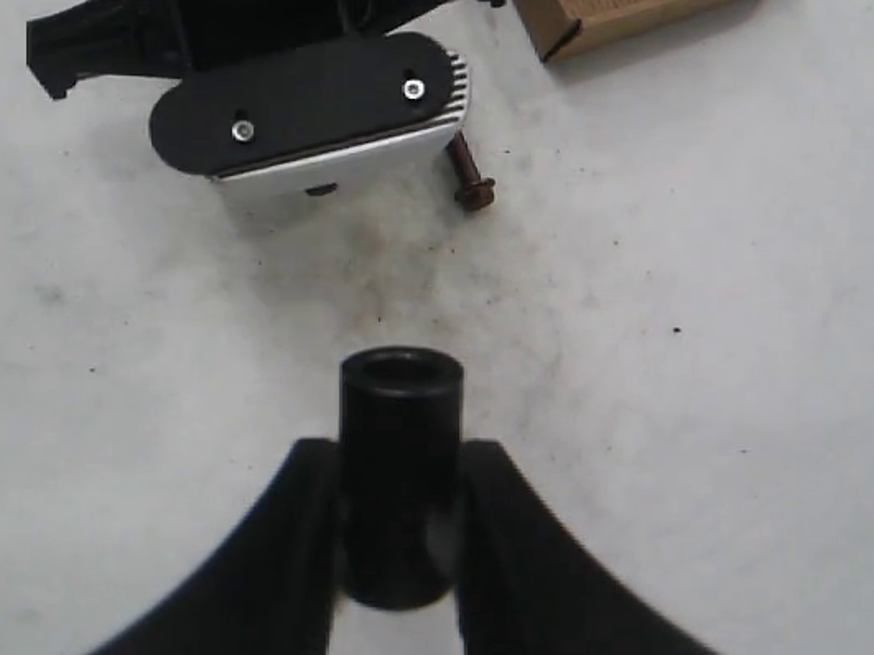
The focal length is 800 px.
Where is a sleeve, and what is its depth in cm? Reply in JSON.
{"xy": [399, 412], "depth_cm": 10.4}
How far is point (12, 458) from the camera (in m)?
0.313
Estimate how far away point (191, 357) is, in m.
0.335
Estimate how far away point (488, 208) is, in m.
0.378
